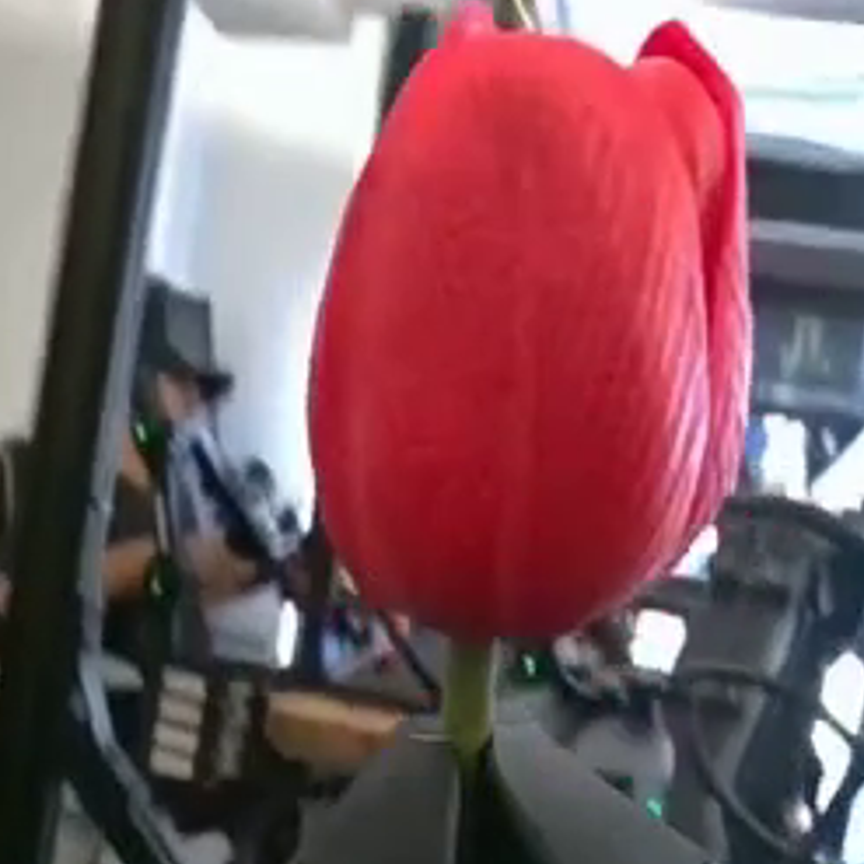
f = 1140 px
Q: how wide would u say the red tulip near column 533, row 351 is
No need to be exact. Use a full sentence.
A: From the image, the width of the red tulip near column 533, row 351 is estimated at 4 cm.
